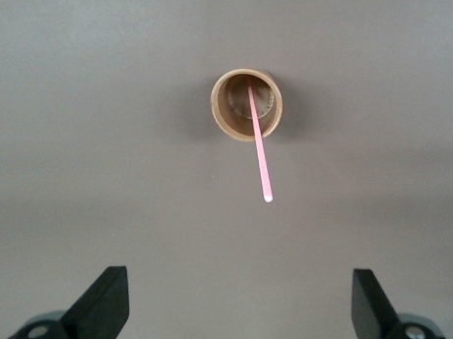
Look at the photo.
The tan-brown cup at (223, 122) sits 29 centimeters from the gripper's fingertips.
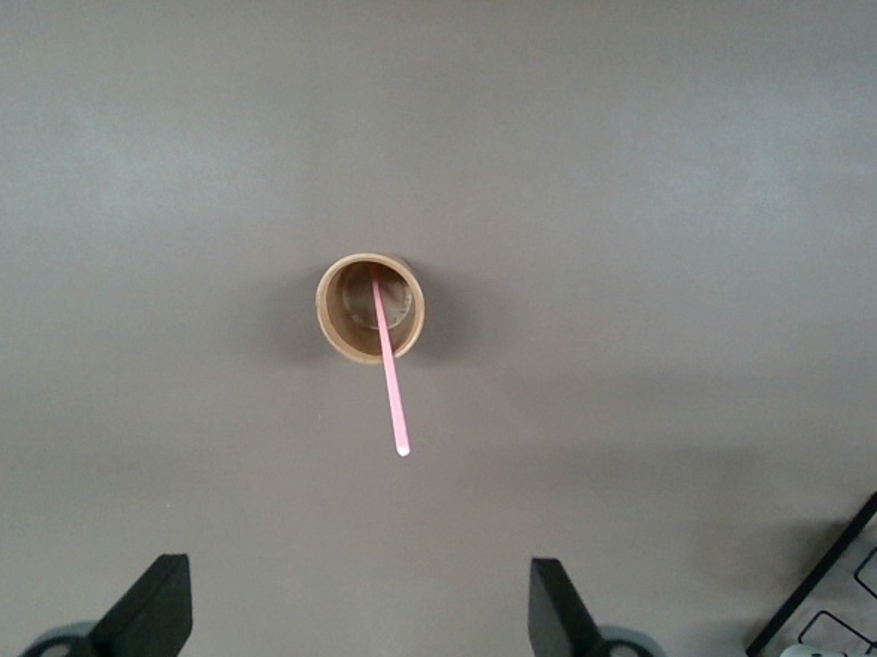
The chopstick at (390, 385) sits 24 centimeters from the gripper's fingertips.
